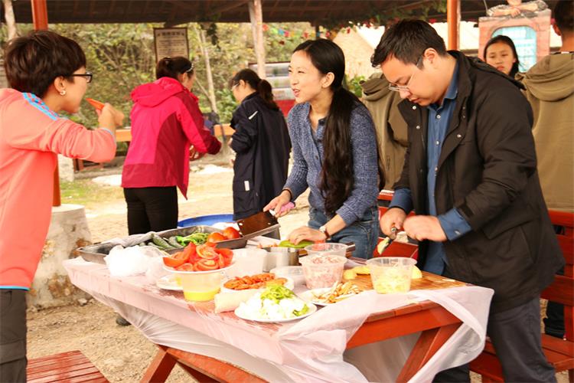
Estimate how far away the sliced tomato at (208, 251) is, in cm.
232.4
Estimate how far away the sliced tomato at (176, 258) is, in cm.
231.8
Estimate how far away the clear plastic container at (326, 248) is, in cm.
253.5
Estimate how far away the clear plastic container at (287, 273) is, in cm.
248.4
